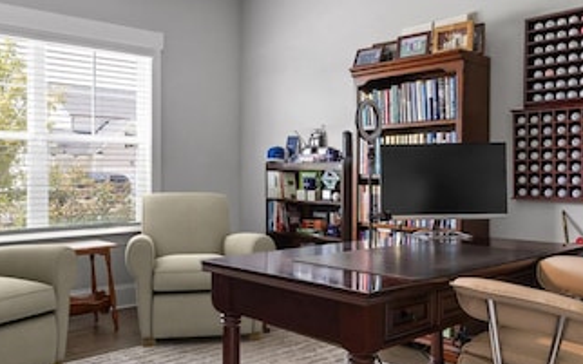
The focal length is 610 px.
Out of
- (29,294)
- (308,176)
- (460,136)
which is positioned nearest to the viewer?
(29,294)

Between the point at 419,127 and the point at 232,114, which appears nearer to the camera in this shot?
the point at 419,127

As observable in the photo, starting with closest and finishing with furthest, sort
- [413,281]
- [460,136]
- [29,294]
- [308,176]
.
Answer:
[413,281] → [29,294] → [460,136] → [308,176]

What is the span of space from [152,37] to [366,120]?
7.11 feet

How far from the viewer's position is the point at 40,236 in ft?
13.8

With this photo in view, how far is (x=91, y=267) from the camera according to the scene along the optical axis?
4.30 meters

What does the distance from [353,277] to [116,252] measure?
3232 millimetres

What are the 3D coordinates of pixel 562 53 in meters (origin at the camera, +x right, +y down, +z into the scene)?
(1.46, -0.70, 3.42)

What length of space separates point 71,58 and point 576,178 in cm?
347

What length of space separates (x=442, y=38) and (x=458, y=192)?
1312 mm

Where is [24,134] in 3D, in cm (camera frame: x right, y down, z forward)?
(-191, -34, 420)

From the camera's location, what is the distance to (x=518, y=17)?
3.67m

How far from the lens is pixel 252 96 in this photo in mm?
5413

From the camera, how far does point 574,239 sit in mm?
3441

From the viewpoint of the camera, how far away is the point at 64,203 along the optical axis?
14.6 ft

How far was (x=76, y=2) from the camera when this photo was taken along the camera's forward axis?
14.5ft

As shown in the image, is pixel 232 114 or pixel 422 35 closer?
pixel 422 35

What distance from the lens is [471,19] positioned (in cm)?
382

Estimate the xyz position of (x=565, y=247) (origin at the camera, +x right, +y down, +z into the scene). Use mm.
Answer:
(1177, 278, 2761)

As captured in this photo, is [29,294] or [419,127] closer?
[29,294]

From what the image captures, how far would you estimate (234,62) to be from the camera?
5488mm

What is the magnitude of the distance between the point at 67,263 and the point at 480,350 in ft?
7.13

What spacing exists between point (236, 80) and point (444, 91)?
234cm
